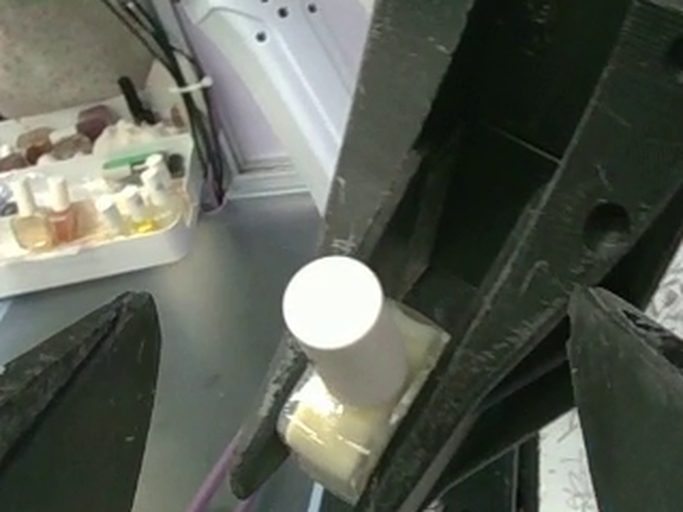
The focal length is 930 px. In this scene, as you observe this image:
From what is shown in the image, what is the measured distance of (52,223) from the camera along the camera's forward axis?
2.840 feet

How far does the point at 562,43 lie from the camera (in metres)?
0.176

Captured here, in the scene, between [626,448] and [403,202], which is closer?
[626,448]

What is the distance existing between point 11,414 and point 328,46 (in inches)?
17.18

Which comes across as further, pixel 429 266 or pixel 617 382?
pixel 429 266

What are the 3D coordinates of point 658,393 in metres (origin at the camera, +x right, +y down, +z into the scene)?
(0.035, 0.015, 0.101)

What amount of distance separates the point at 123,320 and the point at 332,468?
6.4 cm

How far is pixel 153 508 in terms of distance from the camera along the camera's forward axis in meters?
0.645

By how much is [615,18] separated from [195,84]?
0.721 meters

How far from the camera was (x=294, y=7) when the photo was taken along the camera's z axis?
0.497 meters

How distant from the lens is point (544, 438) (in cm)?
60.5

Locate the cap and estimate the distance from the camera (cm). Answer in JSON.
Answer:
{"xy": [332, 311], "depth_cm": 14.4}

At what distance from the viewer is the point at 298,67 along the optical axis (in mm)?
501

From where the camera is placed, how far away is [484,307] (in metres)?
0.171

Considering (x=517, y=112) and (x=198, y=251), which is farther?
(x=198, y=251)

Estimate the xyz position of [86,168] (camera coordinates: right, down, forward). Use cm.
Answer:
(-25.3, -8.9, 92.4)

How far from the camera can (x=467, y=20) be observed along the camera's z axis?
0.167 m

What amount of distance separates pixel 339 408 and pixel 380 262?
32 millimetres
